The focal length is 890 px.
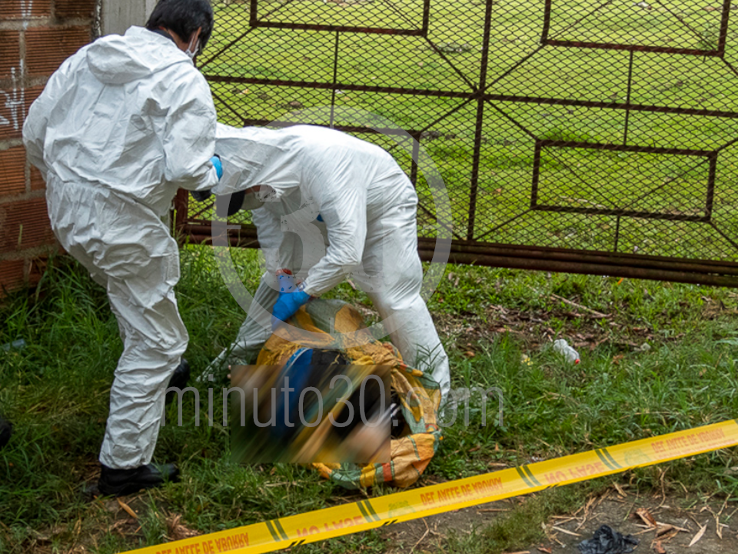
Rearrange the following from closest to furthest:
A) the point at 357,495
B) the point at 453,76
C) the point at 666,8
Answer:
1. the point at 357,495
2. the point at 666,8
3. the point at 453,76

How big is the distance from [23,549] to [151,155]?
145 cm

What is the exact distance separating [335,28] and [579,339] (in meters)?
2.15

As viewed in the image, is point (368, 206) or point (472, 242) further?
point (472, 242)

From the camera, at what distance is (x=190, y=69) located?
121 inches

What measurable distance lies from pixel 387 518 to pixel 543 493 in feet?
2.15

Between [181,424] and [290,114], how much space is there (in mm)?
1974

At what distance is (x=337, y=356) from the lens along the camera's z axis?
12.0ft

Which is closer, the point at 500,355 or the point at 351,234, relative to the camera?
the point at 351,234

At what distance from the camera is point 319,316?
398 cm

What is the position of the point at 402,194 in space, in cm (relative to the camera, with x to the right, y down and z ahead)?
(15, -37, 398)

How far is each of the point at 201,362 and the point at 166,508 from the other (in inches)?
39.6

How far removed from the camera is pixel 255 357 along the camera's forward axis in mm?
4228

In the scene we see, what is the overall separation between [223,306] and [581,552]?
227 centimetres

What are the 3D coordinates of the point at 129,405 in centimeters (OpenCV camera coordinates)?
(-89, 48, 327)

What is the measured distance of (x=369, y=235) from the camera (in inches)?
157

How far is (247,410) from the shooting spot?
3.76 metres

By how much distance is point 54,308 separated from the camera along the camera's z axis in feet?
14.8

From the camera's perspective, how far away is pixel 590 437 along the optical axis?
152 inches

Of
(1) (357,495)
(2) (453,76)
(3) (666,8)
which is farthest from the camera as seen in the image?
(2) (453,76)

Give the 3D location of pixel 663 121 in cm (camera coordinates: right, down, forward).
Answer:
(187, -99, 569)

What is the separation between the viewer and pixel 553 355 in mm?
4528

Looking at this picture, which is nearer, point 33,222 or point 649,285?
point 33,222
